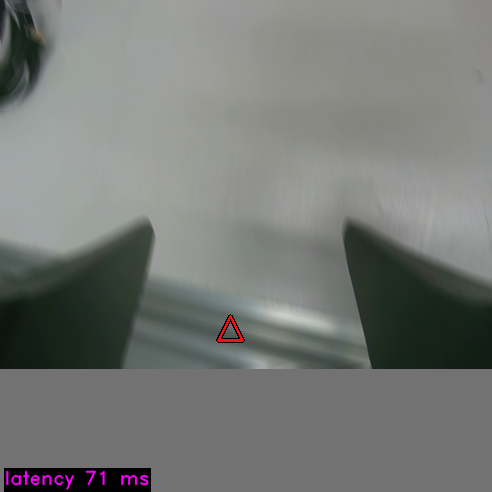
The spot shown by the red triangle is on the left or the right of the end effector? I'd say left.
